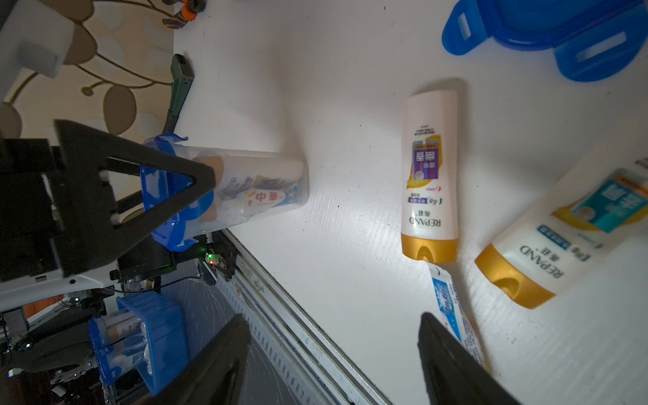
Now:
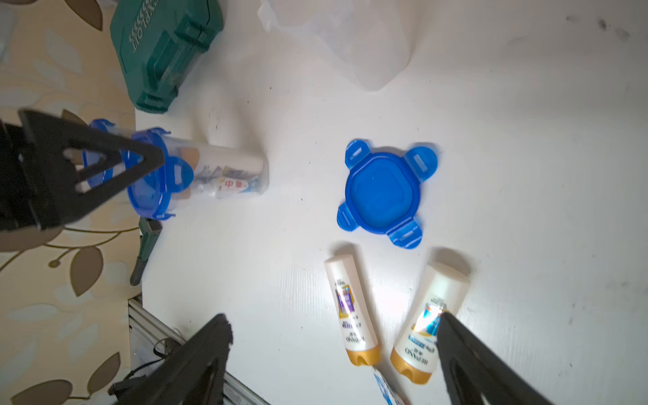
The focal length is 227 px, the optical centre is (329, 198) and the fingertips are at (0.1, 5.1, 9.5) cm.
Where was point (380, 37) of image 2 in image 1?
out of view
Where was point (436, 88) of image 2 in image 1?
out of view
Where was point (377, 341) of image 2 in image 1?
[457, 234]
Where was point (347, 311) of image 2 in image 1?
[425, 177]
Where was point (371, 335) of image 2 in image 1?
[452, 223]
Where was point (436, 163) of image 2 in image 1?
out of view
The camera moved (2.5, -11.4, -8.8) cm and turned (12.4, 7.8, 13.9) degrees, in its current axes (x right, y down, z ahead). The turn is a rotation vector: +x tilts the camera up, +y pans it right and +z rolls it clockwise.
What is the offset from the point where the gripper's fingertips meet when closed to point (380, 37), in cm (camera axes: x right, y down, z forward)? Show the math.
In image 1: out of view, so can't triangulate
Depth by eye ~ 19.2 cm
Right of the camera ~ 4.4 cm
Down from the camera ~ -12.7 cm
Offset = (right, down, depth) - fingertips = (4.4, -12.7, 19.2) - (0.1, 5.1, 9.5) = (4.3, -17.8, 9.7) cm
If I closed now, would that point be between the fingertips? no
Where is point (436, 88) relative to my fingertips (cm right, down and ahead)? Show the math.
In image 1: out of view, so can't triangulate
Depth by eye ~ 22.6 cm
Right of the camera ~ 10.6 cm
Down from the camera ~ -10.2 cm
Offset = (right, down, depth) - fingertips = (10.6, -10.2, 22.6) - (0.1, 5.1, 9.5) = (10.5, -15.3, 13.1) cm
If I closed now, would that point be between the fingertips? no
